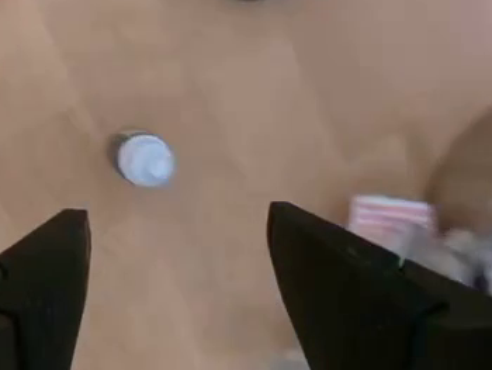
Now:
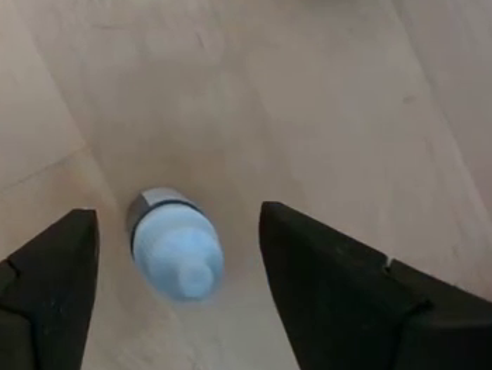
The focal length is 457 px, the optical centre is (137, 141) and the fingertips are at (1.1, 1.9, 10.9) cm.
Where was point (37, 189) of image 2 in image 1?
[50, 129]
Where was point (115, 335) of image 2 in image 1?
[105, 221]
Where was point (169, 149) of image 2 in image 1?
[135, 103]
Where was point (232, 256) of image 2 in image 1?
[180, 163]
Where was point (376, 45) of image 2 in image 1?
[267, 39]
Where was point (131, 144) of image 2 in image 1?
[111, 99]
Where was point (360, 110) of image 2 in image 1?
[256, 81]
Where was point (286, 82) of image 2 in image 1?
[210, 61]
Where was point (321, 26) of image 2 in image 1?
[233, 25]
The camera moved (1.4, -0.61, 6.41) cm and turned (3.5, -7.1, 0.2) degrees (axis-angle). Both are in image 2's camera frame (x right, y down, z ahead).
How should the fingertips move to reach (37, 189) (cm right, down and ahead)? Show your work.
Match in image 1: (50, 129)
Lens distortion: small
Without the rotation = (50, 129) rotated by (-3.5, 7.1, -0.2) degrees = (108, 157)
Shift in x = 108 - 37 = 71 px
Pixels from centre = 108 - 137 = -29 px
Depth = (focal length * move right - pixels from centre * move ahead) / shift = (457 * 1.4 - (-29) * 6.41) / 71 = (639.8 - (-185.89)) / 71 = 825.69 / 71 = 11.6 cm
Right of the camera = (x - centre x) * depth / focal length = (37 - 137) * 11.6 / 457 = -2.5 cm
Down from the camera = (y - centre y) * depth / focal length = (189 - 141) * 11.6 / 457 = 1.2 cm
From the fingertips = (right, down, depth) - fingertips = (-2.5, 1.2, 11.6) - (1.1, 1.9, 10.9) = (-3.6, -0.7, 0.7) cm
Would closing now pinch that exact spot? maybe
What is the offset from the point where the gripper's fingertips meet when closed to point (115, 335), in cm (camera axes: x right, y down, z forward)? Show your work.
Match in image 1: (105, 221)
Lens distortion: small
Without the rotation = (105, 221) rotated by (-3.5, 7.1, -0.2) degrees = (162, 250)
Shift in y = 250 - 335 = -85 px
Pixels from centre = 250 - 141 = 109 px
Depth = (focal length * move down - pixels from centre * move ahead) / shift = (457 * (-0.61) - 109 * 6.41) / (-85) = (-278.77 - 698.69) / (-85) = -977.46 / (-85) = 11.5 cm
Right of the camera = (x - centre x) * depth / focal length = (115 - 137) * 11.5 / 457 = -0.6 cm
Down from the camera = (y - centre y) * depth / focal length = (335 - 141) * 11.5 / 457 = 4.9 cm
From the fingertips = (right, down, depth) - fingertips = (-0.6, 4.9, 11.5) - (1.1, 1.9, 10.9) = (-1.7, 3.0, 0.6) cm
Would closing now pinch that exact spot? no
